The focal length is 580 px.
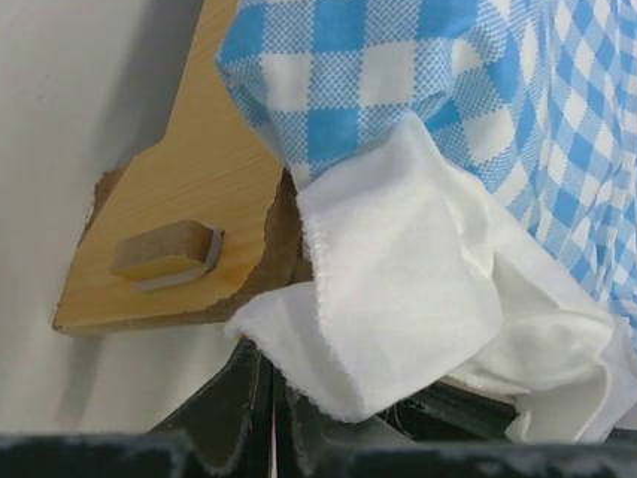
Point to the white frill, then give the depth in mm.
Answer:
(393,269), 106 mm

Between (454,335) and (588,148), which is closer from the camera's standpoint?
(454,335)

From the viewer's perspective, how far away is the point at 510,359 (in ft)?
0.494

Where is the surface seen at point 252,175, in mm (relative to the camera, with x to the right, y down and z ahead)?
(-17, -16, 145)

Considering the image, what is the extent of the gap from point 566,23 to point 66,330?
0.198m

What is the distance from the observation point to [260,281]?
0.132 m

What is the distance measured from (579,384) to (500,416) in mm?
22

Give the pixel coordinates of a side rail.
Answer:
[176, 217]

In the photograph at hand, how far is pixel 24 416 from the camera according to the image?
0.612ft

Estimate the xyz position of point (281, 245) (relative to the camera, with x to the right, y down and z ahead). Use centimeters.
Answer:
(-0.9, 0.2, 13.3)

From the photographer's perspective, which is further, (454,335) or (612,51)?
(612,51)

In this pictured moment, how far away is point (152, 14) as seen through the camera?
256mm

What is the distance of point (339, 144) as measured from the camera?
0.116 metres

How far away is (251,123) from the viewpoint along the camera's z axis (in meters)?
0.132

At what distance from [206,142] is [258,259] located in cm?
5.5

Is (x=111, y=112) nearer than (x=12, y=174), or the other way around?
(x=12, y=174)

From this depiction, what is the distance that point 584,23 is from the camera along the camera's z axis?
0.676 ft

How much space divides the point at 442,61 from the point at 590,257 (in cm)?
16.7

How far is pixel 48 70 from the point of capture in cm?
21.5
